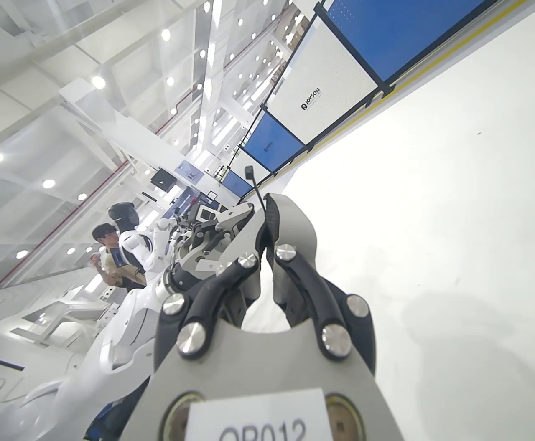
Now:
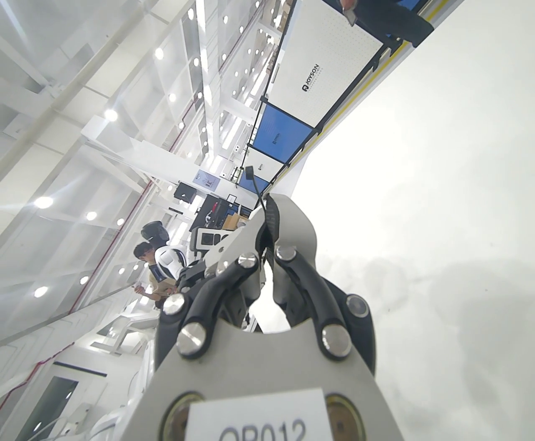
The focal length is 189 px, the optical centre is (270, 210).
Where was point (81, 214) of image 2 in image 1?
[36, 180]
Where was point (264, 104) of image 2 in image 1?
[263, 112]
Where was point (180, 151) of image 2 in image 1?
[167, 136]
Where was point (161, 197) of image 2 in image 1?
[135, 180]
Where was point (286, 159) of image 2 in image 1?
[273, 168]
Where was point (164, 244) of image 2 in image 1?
[132, 229]
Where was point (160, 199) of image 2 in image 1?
[134, 182]
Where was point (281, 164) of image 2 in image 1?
[268, 172]
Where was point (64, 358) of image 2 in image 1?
out of view
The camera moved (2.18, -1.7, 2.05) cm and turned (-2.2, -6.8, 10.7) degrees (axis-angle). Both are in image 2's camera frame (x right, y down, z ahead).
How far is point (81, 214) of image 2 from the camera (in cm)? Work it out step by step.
Same point in image 1: (36, 180)
Lens distortion: too large to triangulate
Depth by eye ≈ 455.0 cm
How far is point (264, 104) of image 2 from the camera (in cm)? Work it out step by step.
Same point in image 1: (263, 112)
Lens distortion: small
Corrected for the turn = (263, 112) rotated by (2.2, 6.8, -10.7) degrees = (266, 104)
Parallax in x = 266 − 264 = 2 px, too small to triangulate
Depth by eye ≈ 303.3 cm
